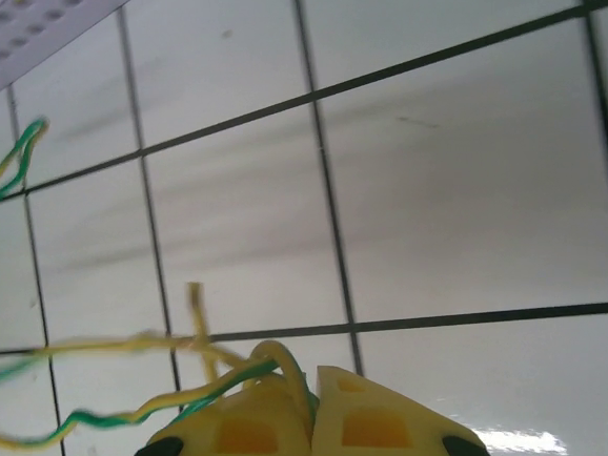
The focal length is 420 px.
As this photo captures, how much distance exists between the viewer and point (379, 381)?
0.170m

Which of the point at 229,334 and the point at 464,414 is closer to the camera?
the point at 464,414

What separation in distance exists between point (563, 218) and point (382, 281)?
0.068 meters

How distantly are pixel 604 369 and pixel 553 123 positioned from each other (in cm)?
8.6

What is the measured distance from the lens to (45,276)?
25.3 cm

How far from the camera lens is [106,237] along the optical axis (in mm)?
231

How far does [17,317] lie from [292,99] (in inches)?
9.06

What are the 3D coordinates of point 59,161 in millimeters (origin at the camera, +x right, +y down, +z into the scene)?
(-145, -40, 246)

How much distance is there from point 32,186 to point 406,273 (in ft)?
0.765

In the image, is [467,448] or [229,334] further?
[229,334]

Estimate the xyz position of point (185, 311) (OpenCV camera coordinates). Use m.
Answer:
(-0.060, 0.043, 0.210)

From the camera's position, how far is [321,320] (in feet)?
0.591

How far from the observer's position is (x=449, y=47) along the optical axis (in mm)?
158

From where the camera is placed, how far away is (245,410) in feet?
0.233

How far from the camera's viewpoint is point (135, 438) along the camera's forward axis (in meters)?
0.226

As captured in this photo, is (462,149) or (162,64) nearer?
(462,149)

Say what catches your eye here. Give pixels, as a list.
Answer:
- cables (127, 345)

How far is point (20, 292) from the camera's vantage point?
0.864ft
